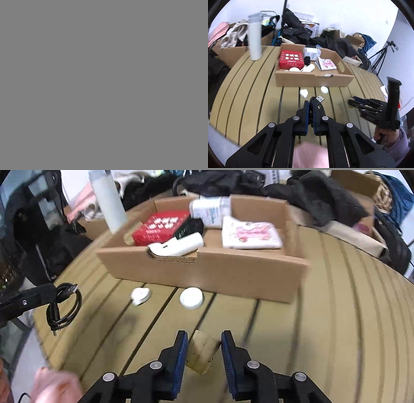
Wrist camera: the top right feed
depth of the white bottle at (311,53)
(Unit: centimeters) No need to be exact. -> 37
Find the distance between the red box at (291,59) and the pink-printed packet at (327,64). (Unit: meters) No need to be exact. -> 0.19
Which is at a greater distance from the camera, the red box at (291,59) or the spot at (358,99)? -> red box at (291,59)
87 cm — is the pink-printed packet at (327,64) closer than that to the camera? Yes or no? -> Yes
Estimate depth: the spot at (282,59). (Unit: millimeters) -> 302
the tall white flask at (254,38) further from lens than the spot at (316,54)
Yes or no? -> No
